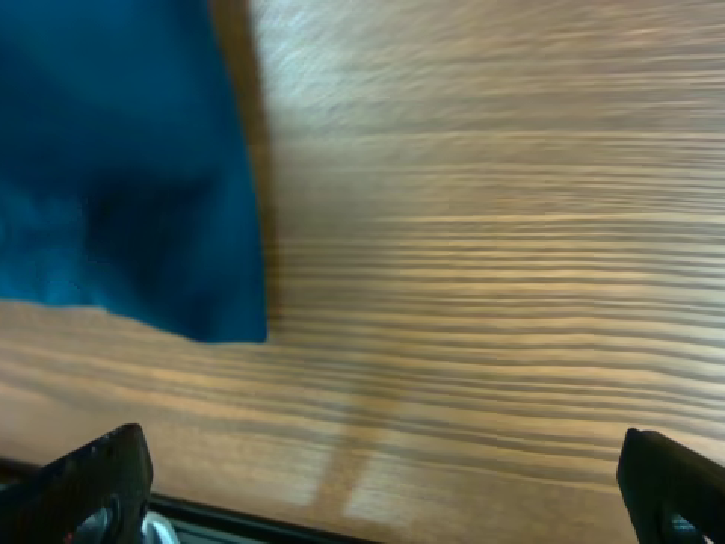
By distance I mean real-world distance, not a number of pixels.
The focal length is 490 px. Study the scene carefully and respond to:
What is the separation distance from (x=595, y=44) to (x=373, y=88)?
8.3cm

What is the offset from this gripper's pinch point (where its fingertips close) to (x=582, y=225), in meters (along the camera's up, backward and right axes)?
(0.053, -0.094, 0.081)

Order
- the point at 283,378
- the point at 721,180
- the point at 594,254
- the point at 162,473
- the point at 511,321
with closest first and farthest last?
the point at 721,180 → the point at 594,254 → the point at 511,321 → the point at 283,378 → the point at 162,473

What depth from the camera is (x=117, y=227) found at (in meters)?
0.278

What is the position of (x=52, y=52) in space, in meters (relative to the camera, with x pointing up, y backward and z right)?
(0.108, -0.248, -0.151)

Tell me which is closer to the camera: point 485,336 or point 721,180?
point 721,180

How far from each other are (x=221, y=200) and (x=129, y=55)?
0.076 m

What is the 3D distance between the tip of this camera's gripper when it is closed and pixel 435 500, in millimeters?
224

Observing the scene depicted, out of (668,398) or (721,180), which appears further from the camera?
(668,398)

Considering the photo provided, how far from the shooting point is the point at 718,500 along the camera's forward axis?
65 millimetres

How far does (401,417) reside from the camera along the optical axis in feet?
0.886

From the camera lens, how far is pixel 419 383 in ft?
0.835

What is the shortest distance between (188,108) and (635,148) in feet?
0.631

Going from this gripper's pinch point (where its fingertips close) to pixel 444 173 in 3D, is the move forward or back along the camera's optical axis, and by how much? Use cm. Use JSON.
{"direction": "forward", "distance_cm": 10.6}

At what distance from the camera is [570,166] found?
0.593 ft

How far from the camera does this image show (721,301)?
18.0 cm

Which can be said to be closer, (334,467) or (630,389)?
(630,389)

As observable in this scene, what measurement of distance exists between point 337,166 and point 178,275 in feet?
0.370

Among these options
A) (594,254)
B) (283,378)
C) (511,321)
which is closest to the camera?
(594,254)

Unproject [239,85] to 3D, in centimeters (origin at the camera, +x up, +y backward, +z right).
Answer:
(8.2, -21.9, -5.4)

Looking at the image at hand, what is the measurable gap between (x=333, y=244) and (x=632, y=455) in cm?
16.9

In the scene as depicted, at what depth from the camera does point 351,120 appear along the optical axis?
20.6cm

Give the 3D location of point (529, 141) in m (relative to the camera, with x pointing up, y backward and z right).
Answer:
(0.050, -0.182, 0.064)

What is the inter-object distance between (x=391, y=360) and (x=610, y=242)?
122 millimetres

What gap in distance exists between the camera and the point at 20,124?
27.9 centimetres

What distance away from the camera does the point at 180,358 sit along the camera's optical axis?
320 millimetres

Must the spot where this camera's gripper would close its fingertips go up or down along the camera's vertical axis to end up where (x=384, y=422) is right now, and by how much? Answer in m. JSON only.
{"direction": "down", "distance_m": 0.050}
